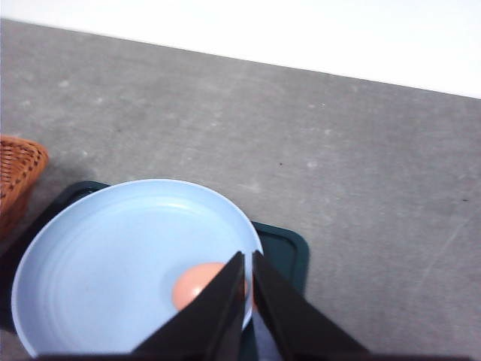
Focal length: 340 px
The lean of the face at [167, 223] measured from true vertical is 84°.
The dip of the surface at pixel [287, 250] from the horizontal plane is 2°.
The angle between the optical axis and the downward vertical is 47°.
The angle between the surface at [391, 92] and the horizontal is 0°.
